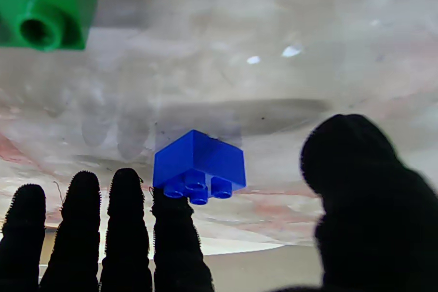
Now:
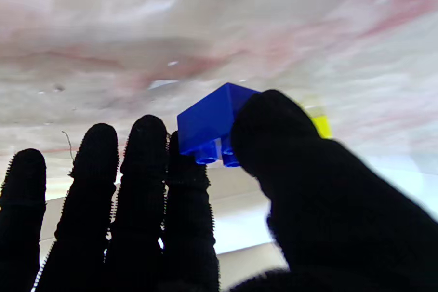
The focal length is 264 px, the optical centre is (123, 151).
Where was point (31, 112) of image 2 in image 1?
[197, 110]
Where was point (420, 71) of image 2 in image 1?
out of view
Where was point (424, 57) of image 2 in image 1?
out of view
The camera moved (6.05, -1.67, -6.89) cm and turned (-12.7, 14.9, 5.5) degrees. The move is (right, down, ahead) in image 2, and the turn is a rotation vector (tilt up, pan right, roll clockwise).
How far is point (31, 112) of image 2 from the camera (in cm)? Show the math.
In image 1: (197, 110)
Lens distortion: small
Without the rotation = (197, 110) rotated by (12.7, -14.9, -5.5) degrees = (121, 45)
Parallax in x = 121 − 31 = 90 px
Pixels from centre = 121 − 123 = -2 px
Depth = (focal length × move right − pixels from centre × move ahead) ÷ parallax = (264 × 6.05 − (-2) × (-6.89)) ÷ 90 = (1597.2 − 13.78) ÷ 90 = 1583.42 ÷ 90 = 17.6 cm
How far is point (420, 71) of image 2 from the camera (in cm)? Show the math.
In image 1: out of view, so can't triangulate
Depth by eye ≈ 15.9 cm
